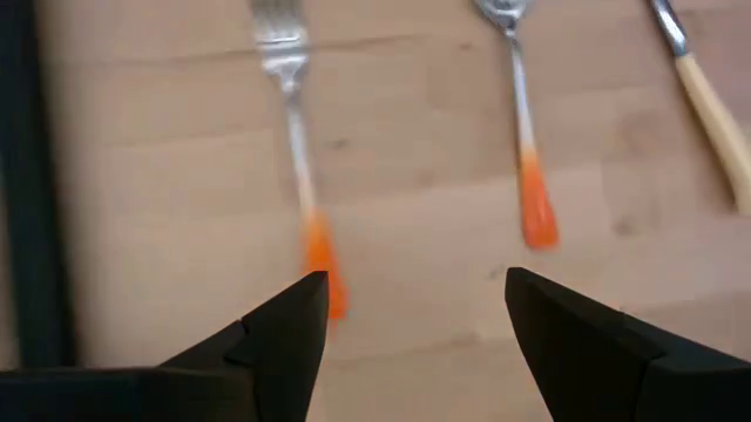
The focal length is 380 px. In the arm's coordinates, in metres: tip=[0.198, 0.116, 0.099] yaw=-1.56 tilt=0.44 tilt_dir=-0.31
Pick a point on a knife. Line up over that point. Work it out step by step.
Knife: pixel (704, 94)
Going straight down, the gripper lands at: (368, 260)
Offset right in the picture ~ 0.233 m
Offset up in the picture ~ 0.111 m
Picture right, in the arm's axes = (cos(yaw), sin(yaw)) = (cos(-1.56), sin(-1.56)) = (0.011, -1.000)
Picture up, in the arm's axes = (-sin(yaw), cos(yaw)) = (1.000, 0.011)
Move = offset right * picture right + offset up * picture up = 0.233 * (0.011, -1.000) + 0.111 * (1.000, 0.011) = (0.114, -0.232) m
Goal = tip + move = (0.198, 0.116) + (0.114, -0.232) = (0.312, -0.116) m
Length of the move = sqrt(0.114**2 + (-0.232)**2) = 0.258 m
Already lined up (within 0.02 m)? 0.258 >= 0.02, so no
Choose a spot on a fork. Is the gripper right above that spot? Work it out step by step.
Fork: pixel (299, 176)
Going straight down, the gripper lands at: (368, 260)
Offset right in the picture ~ -0.039 m
Offset up in the picture ~ 0.049 m
Picture right, in the arm's axes = (cos(yaw), sin(yaw)) = (cos(-1.56), sin(-1.56)) = (0.011, -1.000)
Picture up, in the arm's axes = (-sin(yaw), cos(yaw)) = (1.000, 0.011)
Move = offset right * picture right + offset up * picture up = -0.039 * (0.011, -1.000) + 0.049 * (1.000, 0.011) = (0.049, 0.040) m
Goal = tip + move = (0.198, 0.116) + (0.049, 0.040) = (0.247, 0.156) m
Length of the move = sqrt(0.049**2 + 0.040**2) = 0.063 m
Lined up (within 0.02 m)? 0.063 >= 0.02, so no
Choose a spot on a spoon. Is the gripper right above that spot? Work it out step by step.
Spoon: pixel (522, 130)
Going straight down, the gripper lands at: (368, 260)
Offset right in the picture ~ 0.098 m
Offset up in the picture ~ 0.080 m
Picture right, in the arm's axes = (cos(yaw), sin(yaw)) = (cos(-1.56), sin(-1.56)) = (0.011, -1.000)
Picture up, in the arm's axes = (-sin(yaw), cos(yaw)) = (1.000, 0.011)
Move = offset right * picture right + offset up * picture up = 0.098 * (0.011, -1.000) + 0.080 * (1.000, 0.011) = (0.081, -0.097) m
Goal = tip + move = (0.198, 0.116) + (0.081, -0.097) = (0.279, 0.019) m
Length of the move = sqrt(0.081**2 + (-0.097)**2) = 0.126 m
Lined up (within 0.02 m)? 0.126 >= 0.02, so no
